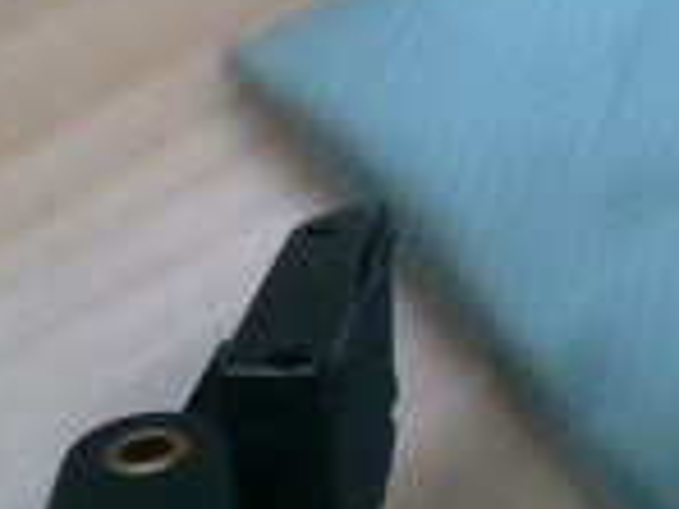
Operator: How far from the camera would you say pixel <277, 447> is (centimetres)?
Robot: 7.3 cm
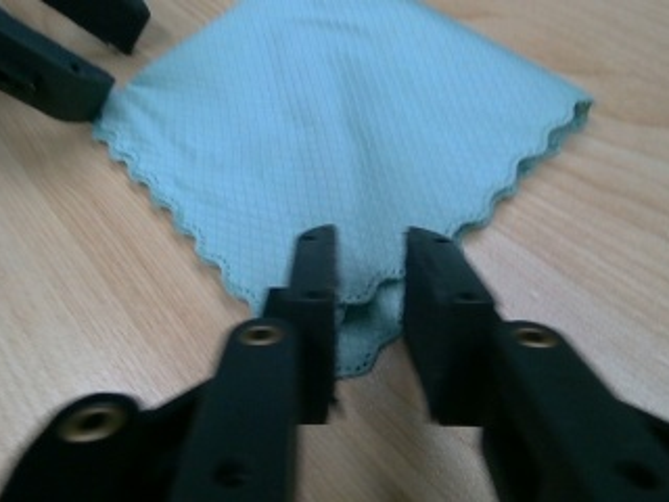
Operator: How far from the camera would you say the cloth at <341, 126> is (centimetres)?
Robot: 13.5 cm
